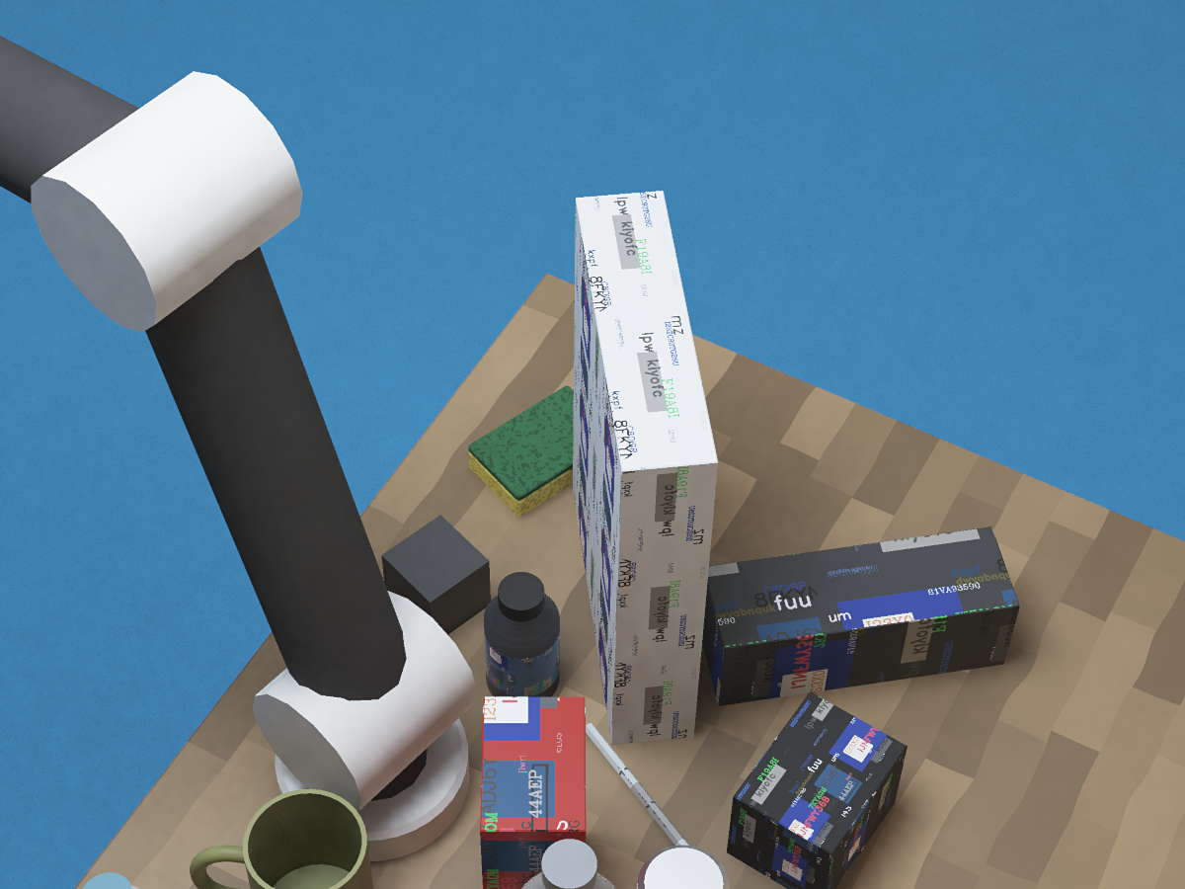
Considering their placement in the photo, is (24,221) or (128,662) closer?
(128,662)

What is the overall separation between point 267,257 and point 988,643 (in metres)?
1.450

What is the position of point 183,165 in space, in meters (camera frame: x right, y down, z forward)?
(-0.205, -0.140, 1.184)

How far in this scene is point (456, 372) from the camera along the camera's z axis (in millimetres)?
2716

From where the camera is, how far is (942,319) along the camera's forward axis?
2776 mm

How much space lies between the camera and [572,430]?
5.552ft

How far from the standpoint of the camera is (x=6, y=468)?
262.2cm

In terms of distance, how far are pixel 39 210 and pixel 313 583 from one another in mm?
274

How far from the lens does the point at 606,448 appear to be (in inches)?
55.36

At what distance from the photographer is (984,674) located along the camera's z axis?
1.599 meters

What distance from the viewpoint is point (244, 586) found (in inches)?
99.54

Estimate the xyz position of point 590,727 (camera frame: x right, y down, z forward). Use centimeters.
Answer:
(-0.2, 18.7, 156.1)

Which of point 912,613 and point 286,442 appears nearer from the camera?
point 286,442

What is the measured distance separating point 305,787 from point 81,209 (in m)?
0.469

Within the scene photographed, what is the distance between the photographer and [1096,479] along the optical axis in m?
2.632

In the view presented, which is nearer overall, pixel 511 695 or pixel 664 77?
pixel 511 695

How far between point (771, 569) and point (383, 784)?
301 millimetres
